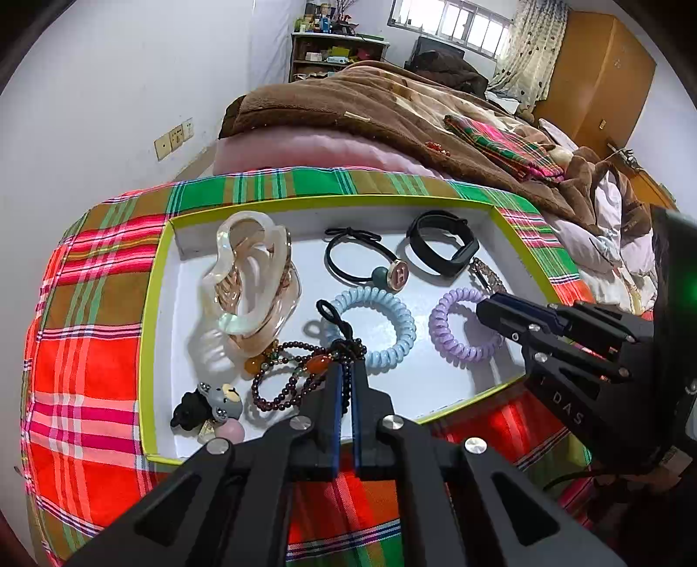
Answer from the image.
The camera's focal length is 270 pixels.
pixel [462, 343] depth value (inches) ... 6
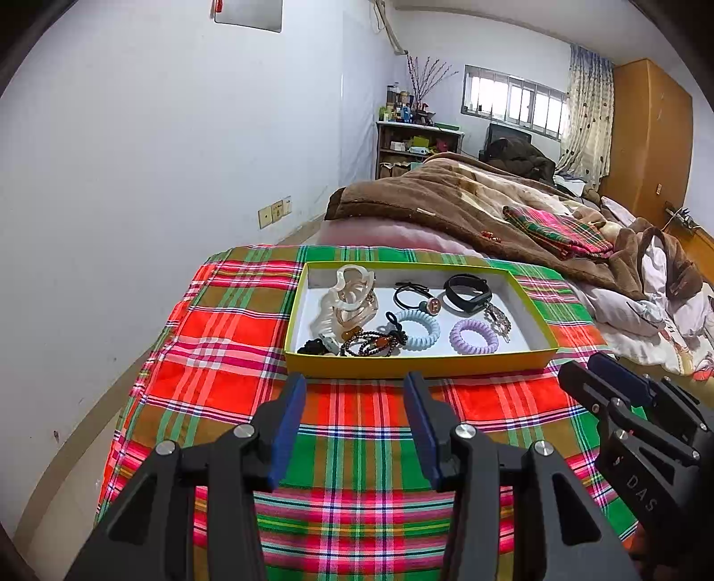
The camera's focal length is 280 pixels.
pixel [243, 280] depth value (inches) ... 14
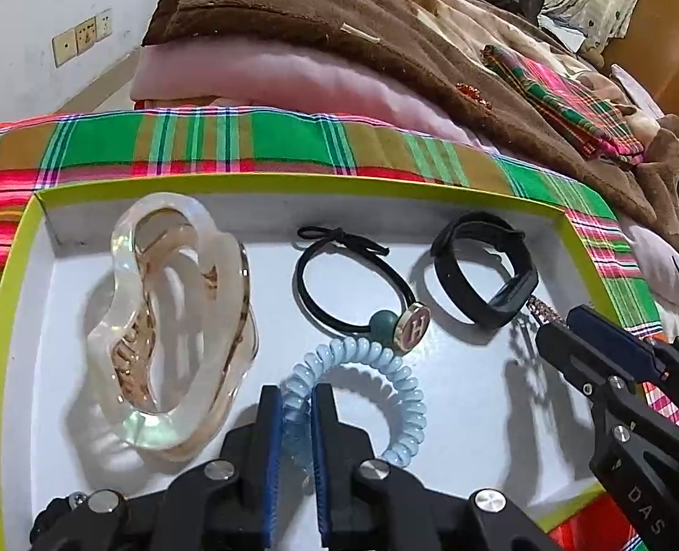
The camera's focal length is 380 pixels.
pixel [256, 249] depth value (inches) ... 6
